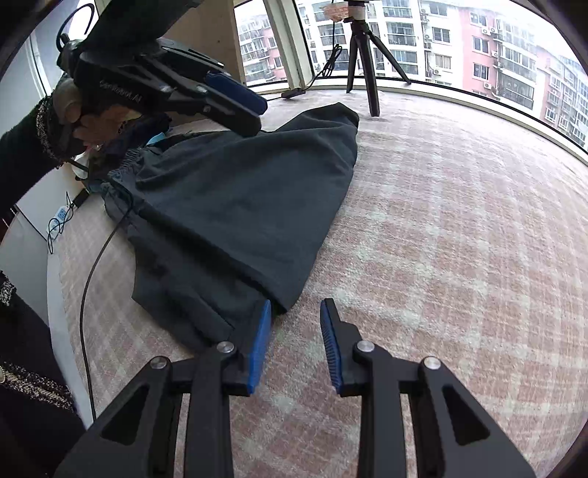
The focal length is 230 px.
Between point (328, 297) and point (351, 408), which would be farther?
point (328, 297)

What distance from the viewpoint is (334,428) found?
9.9cm

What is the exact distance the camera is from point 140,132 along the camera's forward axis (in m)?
0.460

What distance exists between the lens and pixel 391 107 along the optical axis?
0.341 metres

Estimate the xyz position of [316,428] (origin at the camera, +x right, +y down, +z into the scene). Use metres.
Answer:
(0.013, 0.110, 0.101)

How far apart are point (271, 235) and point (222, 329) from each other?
83 mm

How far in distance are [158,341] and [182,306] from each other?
48mm

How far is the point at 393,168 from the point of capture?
226 mm

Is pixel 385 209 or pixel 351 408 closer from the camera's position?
pixel 351 408

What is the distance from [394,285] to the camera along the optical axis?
147mm

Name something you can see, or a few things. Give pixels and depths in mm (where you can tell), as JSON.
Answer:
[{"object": "dark garment", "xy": [235, 206], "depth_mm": 210}, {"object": "checked cover", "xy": [459, 239], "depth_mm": 153}, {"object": "tripod", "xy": [362, 48]}]

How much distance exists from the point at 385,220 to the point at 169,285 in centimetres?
19.2

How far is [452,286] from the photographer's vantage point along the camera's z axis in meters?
0.133

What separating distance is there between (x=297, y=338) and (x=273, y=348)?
1.8 centimetres

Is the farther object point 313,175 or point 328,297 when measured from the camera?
point 313,175

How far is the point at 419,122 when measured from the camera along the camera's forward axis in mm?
289

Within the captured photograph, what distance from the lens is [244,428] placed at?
4.22 inches

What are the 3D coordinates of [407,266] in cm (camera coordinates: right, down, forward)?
(8.4, 1.7, 15.3)
